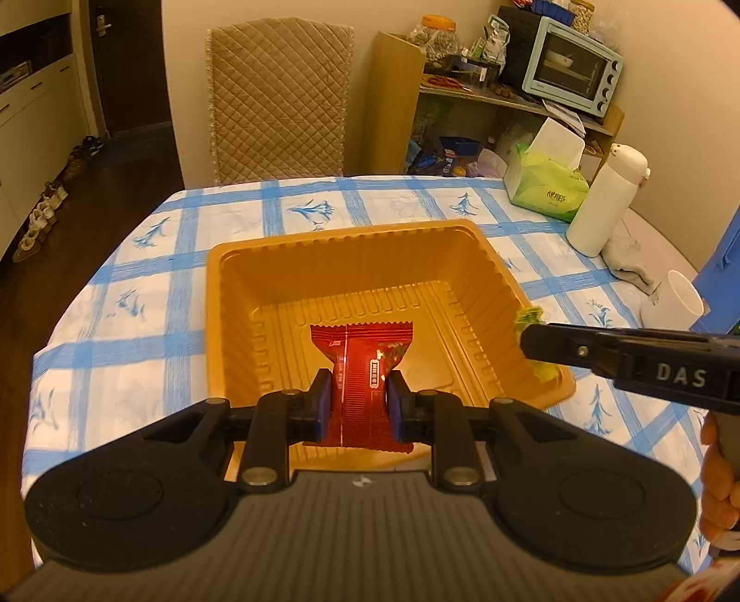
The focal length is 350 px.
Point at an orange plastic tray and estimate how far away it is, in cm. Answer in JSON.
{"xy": [352, 297], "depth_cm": 35.7}
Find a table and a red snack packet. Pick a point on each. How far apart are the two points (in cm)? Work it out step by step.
Table: at (139, 297), depth ≈ 32.4 cm
Red snack packet: at (363, 380), depth ≈ 14.9 cm
Offset across the image ≈ 24.8 cm
Depth offset = 32.4 - 14.9 = 17.5 cm
Total distance = √(offset across the image² + depth offset²) = √(24.8² + 17.5²) = 30.4 cm
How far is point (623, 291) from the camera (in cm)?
42.6
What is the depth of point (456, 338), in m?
0.34
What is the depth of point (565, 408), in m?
0.29
